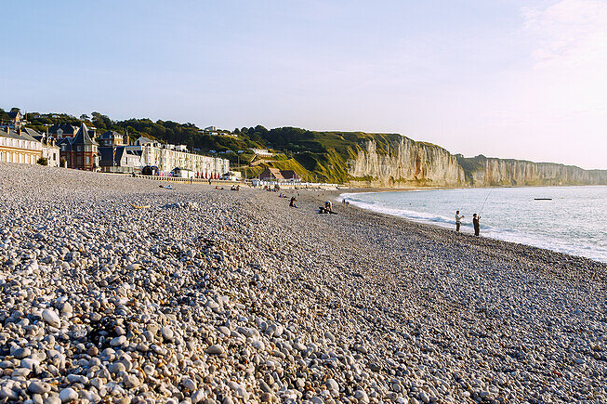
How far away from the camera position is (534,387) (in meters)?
7.76

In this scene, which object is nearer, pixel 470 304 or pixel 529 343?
pixel 529 343

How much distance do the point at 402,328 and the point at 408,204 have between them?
192ft

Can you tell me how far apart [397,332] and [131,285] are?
17.1 ft

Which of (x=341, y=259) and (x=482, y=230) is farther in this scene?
(x=482, y=230)

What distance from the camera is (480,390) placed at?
24.1 feet

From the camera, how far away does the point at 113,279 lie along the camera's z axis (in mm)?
8077

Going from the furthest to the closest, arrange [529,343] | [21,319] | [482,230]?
[482,230], [529,343], [21,319]

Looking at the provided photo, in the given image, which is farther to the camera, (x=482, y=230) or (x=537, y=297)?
(x=482, y=230)

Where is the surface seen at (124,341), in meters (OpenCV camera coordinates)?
(-2.25, 1.74, 5.79)

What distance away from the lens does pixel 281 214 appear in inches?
1159

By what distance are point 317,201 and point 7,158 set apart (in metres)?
41.6

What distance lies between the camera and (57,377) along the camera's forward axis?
188 inches

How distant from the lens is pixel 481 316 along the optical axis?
11.2 m

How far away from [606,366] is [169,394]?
27.5 feet

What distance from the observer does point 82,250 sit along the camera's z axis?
369 inches

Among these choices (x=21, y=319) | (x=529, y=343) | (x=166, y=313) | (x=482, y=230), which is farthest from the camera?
(x=482, y=230)

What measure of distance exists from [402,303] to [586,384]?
4.23 m

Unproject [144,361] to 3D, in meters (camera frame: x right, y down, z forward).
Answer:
(-1.90, 1.90, 5.52)

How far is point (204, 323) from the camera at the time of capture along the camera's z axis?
7222 millimetres

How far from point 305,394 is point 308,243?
39.5 ft

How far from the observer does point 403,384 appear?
7127mm

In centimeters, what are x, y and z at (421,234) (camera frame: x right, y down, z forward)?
(699, 190, 2691)
